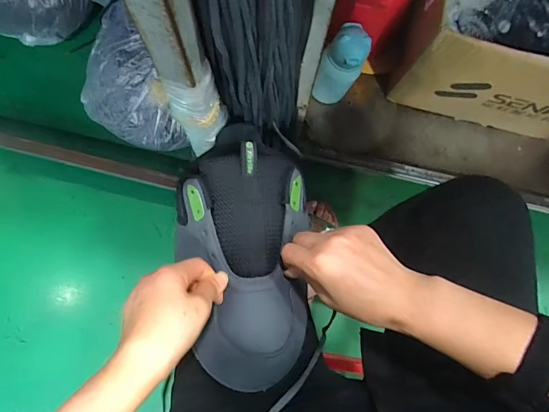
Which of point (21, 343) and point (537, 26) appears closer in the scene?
point (537, 26)

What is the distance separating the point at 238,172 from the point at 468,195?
297 mm

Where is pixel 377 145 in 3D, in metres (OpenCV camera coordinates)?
(0.222, -0.129, 0.809)

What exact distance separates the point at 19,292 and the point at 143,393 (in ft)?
2.459

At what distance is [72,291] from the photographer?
83.9cm

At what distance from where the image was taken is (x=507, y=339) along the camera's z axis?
267 millimetres

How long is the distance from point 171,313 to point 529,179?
2.714ft

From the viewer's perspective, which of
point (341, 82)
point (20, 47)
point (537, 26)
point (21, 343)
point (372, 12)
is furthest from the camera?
point (20, 47)

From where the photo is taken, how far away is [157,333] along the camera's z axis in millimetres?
282

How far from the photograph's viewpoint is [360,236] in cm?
32.9

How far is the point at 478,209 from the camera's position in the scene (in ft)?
1.545

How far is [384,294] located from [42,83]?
3.345ft

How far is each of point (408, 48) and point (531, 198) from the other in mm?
414

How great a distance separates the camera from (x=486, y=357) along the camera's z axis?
0.902ft

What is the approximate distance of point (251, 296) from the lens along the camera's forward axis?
0.360 meters

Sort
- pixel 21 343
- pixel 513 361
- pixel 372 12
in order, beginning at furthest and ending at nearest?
1. pixel 21 343
2. pixel 372 12
3. pixel 513 361

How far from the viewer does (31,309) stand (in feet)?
2.692

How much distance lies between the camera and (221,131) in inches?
16.08

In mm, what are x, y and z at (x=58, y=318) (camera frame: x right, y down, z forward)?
(-489, 253, 825)

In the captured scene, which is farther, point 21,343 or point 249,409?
point 21,343

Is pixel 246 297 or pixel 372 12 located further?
pixel 372 12

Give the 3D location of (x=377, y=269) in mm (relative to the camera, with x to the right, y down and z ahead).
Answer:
(86, 53, 314)

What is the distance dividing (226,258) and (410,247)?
10.64 inches
